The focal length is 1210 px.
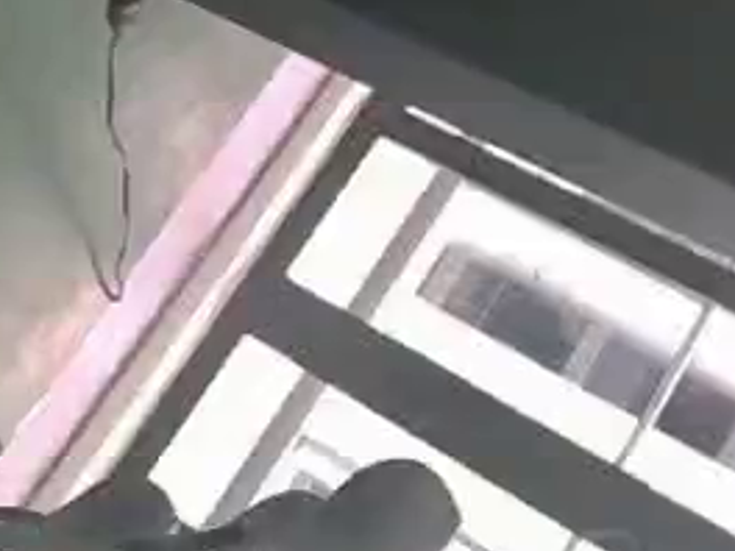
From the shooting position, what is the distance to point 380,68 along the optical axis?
0.33 metres

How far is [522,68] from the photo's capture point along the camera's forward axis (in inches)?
11.92

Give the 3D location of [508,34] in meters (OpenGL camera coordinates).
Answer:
(0.033, 0.060, -0.306)

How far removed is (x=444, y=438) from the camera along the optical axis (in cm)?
303.9

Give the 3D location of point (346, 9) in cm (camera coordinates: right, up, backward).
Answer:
(-0.6, 6.9, -31.3)

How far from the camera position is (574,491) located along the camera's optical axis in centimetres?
298.0

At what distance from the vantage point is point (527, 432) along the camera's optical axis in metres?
3.04

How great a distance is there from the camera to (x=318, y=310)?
316.6 cm

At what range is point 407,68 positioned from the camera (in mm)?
319

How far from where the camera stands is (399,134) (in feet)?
11.16

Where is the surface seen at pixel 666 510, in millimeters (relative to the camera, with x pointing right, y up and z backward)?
(658, -532, -2962)

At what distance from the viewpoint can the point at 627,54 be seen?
0.30 metres

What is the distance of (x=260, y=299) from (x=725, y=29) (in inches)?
114.44
